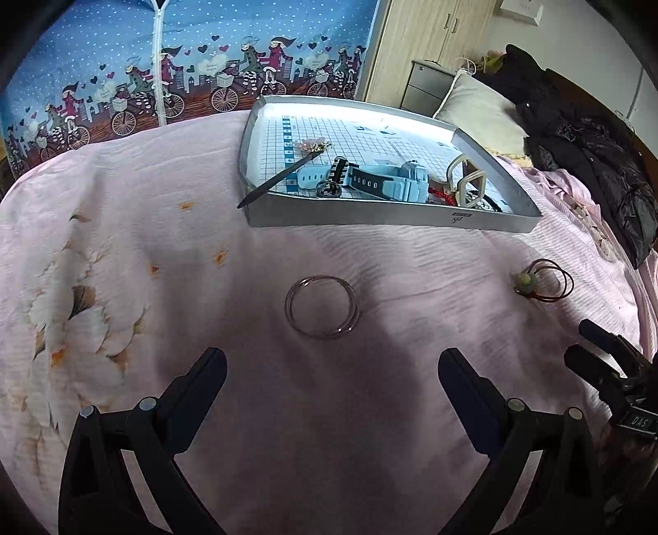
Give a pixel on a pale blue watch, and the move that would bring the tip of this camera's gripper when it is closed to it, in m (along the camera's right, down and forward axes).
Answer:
[387, 181], offset (0.046, -0.112, 0.060)

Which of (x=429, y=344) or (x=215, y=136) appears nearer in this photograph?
(x=429, y=344)

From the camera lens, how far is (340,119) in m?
0.34

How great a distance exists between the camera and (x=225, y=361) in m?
0.10

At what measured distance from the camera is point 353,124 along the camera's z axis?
33.2 centimetres

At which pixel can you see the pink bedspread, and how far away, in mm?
(206, 255), 157 mm

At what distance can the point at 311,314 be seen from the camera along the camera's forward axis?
0.503 feet

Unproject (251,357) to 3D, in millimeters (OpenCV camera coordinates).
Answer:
(-43, 44, 128)

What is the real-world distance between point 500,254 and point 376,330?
180 millimetres

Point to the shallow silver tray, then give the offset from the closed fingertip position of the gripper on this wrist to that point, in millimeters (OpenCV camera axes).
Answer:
[370, 214], offset (32, -84, 62)

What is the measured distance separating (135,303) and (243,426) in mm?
99

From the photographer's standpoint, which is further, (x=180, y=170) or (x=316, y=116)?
(x=316, y=116)

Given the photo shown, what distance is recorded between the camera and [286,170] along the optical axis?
0.593 feet

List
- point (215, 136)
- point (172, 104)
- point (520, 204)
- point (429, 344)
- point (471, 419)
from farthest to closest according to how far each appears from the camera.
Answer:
point (172, 104) → point (520, 204) → point (215, 136) → point (429, 344) → point (471, 419)

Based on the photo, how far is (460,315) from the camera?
0.554 feet

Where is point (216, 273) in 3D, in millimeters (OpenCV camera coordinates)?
(-74, -3, 152)

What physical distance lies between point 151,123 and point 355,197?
85.2cm

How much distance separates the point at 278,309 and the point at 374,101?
1.20 metres

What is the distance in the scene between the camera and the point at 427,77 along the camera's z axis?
2.636 feet

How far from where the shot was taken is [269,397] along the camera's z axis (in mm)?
117
